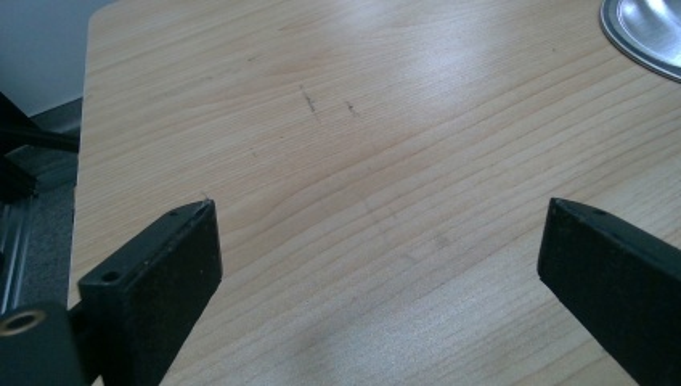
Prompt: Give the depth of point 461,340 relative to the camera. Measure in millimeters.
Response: 129 mm or so.

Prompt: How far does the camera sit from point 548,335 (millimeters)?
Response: Around 125 mm.

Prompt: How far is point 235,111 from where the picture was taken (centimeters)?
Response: Close to 22.9 cm.

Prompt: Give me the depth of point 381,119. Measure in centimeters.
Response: That's 20.3 cm.

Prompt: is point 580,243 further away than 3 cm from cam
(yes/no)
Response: Yes.

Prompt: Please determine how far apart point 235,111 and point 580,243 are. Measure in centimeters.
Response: Roughly 20.5 cm in a straight line.

